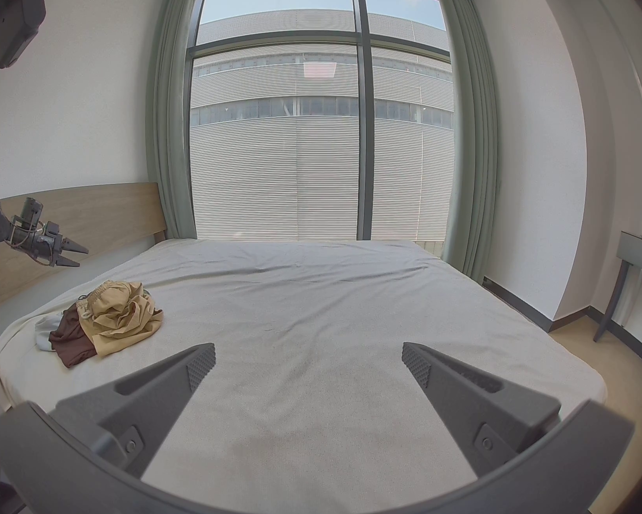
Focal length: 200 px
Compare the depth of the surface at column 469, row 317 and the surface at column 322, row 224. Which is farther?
the surface at column 322, row 224
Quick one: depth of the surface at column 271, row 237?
160.3 cm
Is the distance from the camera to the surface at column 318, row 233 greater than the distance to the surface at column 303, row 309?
yes
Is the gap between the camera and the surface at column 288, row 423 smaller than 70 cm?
yes
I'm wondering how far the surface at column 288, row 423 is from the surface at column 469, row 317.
61.0 cm
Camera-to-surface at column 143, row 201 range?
111.8 cm
